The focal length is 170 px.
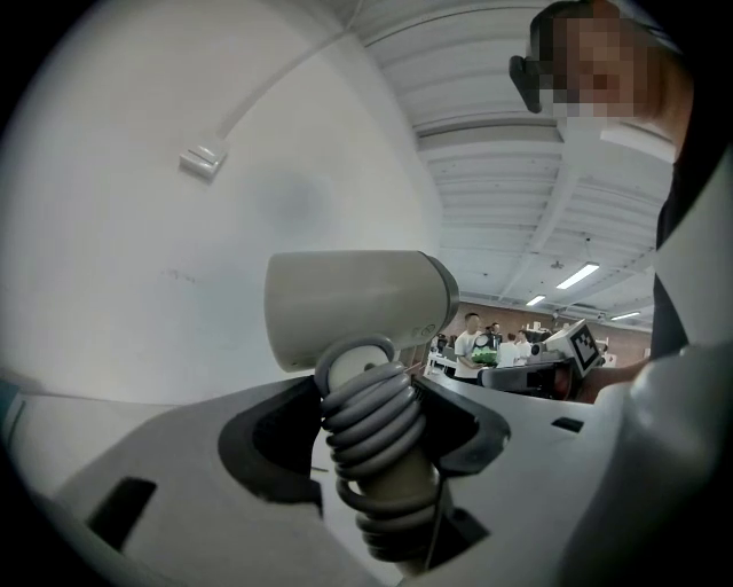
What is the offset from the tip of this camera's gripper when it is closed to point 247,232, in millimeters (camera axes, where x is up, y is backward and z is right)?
(208, -276, -317)

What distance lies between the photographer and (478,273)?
396.4 cm

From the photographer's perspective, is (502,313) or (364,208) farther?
(502,313)

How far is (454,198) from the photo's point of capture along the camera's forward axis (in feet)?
6.111

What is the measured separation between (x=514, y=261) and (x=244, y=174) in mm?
4071

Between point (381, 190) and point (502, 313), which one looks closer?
point (381, 190)

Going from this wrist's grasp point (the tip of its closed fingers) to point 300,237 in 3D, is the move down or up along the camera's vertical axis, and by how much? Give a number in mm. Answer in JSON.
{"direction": "up", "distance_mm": 226}

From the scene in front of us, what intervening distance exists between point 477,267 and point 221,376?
14.844ft

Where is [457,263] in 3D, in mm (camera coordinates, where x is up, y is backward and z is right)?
(674, -3787, 2143)

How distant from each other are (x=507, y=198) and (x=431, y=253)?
1168 millimetres

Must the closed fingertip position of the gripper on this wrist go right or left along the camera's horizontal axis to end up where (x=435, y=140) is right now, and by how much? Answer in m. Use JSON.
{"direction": "right", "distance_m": 0.565}

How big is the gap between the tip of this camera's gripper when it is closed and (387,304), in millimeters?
47

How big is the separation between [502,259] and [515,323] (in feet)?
10.513

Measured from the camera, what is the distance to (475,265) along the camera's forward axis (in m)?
3.576

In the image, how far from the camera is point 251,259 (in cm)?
40.6

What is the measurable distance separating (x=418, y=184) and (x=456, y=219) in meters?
1.319

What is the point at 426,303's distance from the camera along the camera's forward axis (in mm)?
106

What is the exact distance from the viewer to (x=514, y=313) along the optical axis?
4.674 meters

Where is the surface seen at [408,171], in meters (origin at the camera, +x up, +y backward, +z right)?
(0.875, -1.094, 0.302)

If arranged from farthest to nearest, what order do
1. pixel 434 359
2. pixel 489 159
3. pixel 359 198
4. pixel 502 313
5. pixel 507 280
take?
pixel 502 313 > pixel 507 280 > pixel 434 359 > pixel 489 159 > pixel 359 198

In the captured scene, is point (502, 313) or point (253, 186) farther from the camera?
point (502, 313)

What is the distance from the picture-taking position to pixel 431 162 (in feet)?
4.721

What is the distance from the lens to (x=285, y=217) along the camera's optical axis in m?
0.467

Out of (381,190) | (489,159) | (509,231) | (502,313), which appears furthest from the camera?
(502,313)

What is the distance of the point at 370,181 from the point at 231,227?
26.11 inches

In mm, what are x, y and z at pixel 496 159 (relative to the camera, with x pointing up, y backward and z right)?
(1205, -1128, 1185)

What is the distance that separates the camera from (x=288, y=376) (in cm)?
53.9
